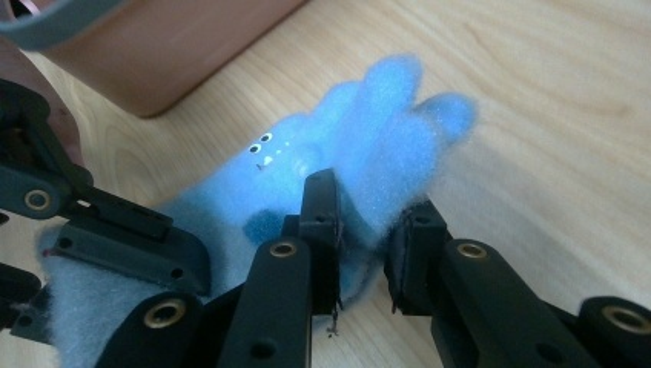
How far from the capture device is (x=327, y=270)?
0.243 feet

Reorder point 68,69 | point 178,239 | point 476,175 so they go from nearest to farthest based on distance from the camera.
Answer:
1. point 178,239
2. point 476,175
3. point 68,69

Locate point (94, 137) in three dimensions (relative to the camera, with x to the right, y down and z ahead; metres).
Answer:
(-0.175, -0.035, 0.252)

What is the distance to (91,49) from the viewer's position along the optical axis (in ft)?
0.614

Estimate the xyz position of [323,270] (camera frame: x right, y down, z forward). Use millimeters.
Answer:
(0, 19, 74)

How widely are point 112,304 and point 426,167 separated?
8.2cm

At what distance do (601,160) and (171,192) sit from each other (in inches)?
9.07

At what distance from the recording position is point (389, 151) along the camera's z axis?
0.087 m

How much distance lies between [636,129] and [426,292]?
0.490 feet

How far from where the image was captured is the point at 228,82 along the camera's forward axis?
9.41 inches

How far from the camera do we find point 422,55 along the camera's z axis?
20.3cm

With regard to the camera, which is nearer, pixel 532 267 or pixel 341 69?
pixel 532 267

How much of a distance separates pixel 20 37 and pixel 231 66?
115 millimetres

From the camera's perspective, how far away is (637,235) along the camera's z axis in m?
0.135

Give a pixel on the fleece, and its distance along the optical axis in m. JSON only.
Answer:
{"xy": [290, 152], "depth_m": 0.116}

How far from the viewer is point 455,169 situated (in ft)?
0.547

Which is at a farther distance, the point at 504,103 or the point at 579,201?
the point at 504,103

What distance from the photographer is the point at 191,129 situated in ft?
0.748
